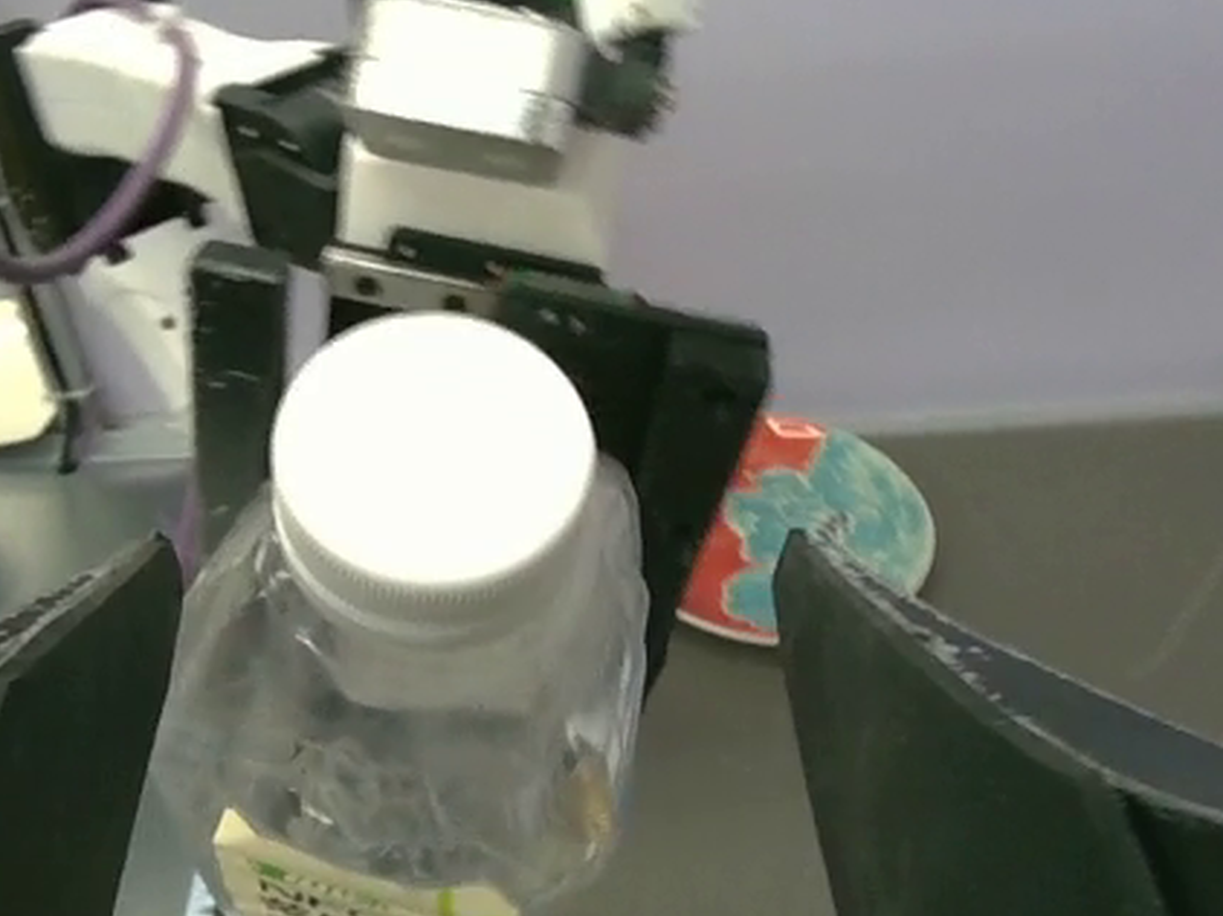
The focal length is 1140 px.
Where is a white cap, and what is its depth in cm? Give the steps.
Location: (433, 450)
Endpoints: (273, 476), (592, 476)
Span in pixels = 592 - 273 = 319 px
Physical span ≈ 3.9 cm
Depth = focal length * physical span / span in pixels = 1140 * 3.9 / 319 = 13.9 cm
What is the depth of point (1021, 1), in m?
0.736
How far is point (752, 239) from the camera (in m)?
0.844
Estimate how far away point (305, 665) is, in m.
0.153
